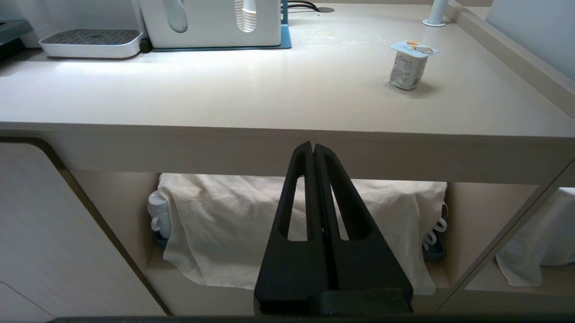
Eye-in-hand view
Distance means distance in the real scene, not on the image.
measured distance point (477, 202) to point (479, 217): 0.033 m.
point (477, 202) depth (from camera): 0.649 m.
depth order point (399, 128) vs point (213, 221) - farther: Point (213, 221).
